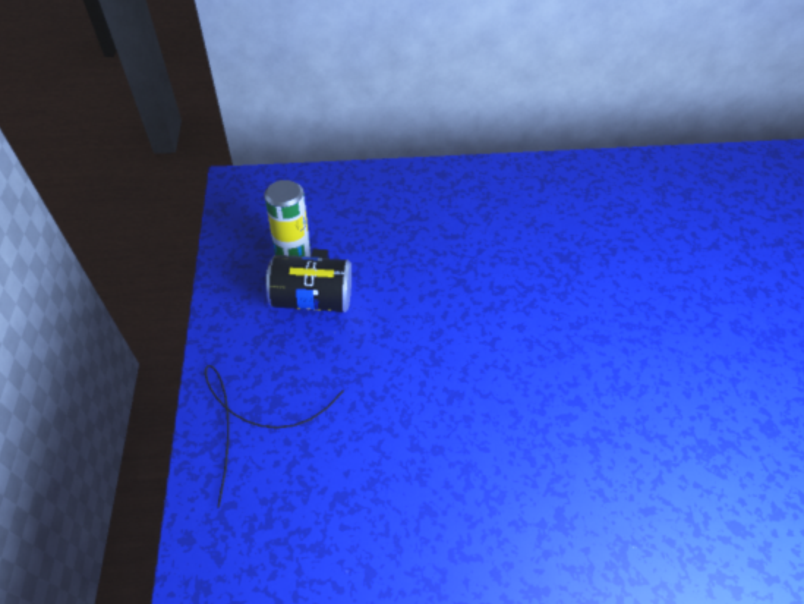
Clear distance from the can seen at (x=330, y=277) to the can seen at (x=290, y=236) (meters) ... 0.015
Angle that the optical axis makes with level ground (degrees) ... 51
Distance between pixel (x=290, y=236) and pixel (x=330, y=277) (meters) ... 0.095
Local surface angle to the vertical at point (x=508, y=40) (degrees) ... 0
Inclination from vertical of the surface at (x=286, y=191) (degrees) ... 90
